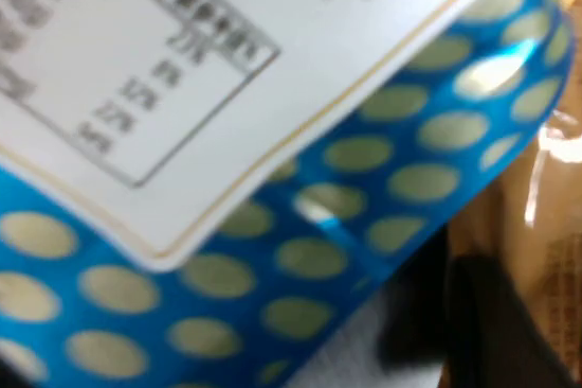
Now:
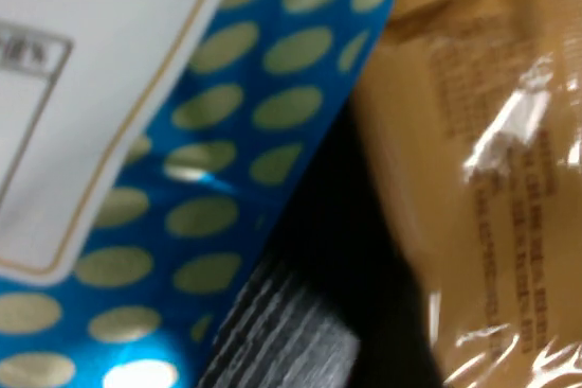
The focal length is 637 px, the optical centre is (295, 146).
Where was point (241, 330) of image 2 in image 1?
on the gripper
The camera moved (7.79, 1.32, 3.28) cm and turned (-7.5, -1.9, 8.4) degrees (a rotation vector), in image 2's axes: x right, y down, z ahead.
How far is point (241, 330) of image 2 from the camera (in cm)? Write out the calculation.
Match in image 1: it moves with the camera, so can't triangulate
Depth ≈ 9.0 cm
